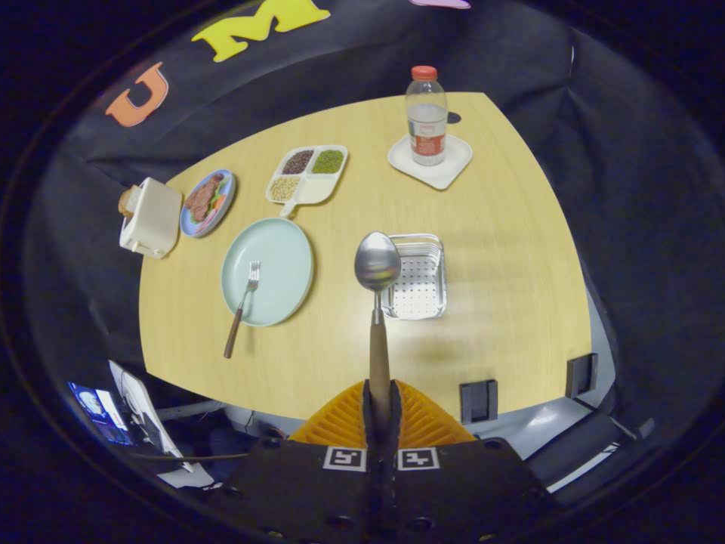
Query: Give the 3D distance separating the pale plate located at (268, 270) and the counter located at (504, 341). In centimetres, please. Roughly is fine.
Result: Around 41 cm.
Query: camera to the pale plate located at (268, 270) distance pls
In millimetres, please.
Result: Somewhere near 421 mm.
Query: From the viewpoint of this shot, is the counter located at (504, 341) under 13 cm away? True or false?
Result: false
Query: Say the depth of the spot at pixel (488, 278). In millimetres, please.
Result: About 323 mm from the camera.
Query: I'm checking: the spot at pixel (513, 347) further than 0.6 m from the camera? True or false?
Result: false
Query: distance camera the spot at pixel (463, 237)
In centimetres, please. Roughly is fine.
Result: Looks like 35 cm.
